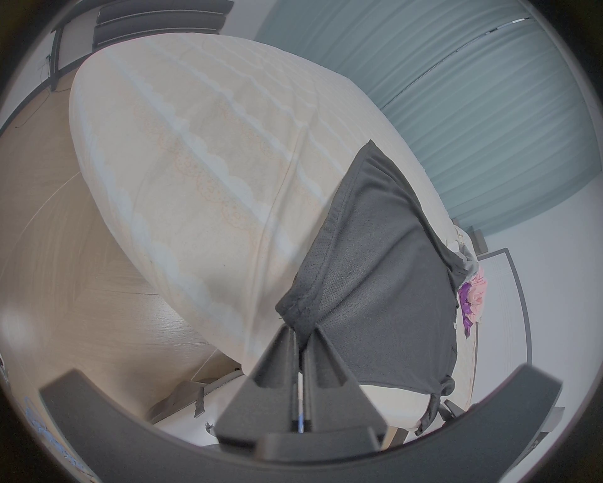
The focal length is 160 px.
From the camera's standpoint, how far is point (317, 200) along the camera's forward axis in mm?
171

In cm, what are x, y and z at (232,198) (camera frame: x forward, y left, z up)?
(11.8, 5.2, 3.3)

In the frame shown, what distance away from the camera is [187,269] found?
0.303 ft

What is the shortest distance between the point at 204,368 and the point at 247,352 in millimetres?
454

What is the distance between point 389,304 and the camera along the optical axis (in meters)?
0.177

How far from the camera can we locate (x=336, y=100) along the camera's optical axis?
1.192 feet

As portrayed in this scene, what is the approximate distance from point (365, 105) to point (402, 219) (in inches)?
28.46

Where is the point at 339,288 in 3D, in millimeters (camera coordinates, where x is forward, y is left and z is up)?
(143, -36, -42)

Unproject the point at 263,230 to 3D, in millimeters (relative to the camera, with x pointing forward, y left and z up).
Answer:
(125, 28, 8)

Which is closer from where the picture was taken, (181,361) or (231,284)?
(231,284)

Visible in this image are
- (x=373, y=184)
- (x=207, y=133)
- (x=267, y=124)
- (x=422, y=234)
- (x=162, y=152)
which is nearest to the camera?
(x=162, y=152)

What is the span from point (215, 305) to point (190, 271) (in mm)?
27

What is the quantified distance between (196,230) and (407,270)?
270mm

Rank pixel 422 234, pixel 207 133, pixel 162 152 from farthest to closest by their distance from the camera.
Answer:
pixel 422 234
pixel 207 133
pixel 162 152

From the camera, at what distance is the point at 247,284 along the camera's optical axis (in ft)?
0.353

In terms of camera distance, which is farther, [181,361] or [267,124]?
[181,361]

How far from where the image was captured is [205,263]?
0.098 meters

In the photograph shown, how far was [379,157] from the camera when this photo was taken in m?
0.297

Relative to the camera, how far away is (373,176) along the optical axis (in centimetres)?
25.4

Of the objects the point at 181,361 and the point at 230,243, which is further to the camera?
the point at 181,361

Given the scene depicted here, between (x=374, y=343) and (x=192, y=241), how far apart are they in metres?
0.192

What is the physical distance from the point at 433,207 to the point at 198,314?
87.0 cm

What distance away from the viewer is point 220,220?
4.31 inches
